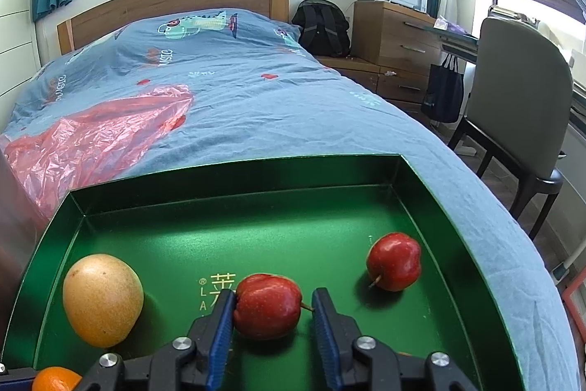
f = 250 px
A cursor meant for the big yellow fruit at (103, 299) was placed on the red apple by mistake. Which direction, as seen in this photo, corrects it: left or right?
Left.
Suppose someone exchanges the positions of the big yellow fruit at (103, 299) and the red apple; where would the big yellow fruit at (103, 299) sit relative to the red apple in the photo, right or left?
Right.
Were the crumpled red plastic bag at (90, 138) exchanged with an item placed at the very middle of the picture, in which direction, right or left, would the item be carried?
Left.
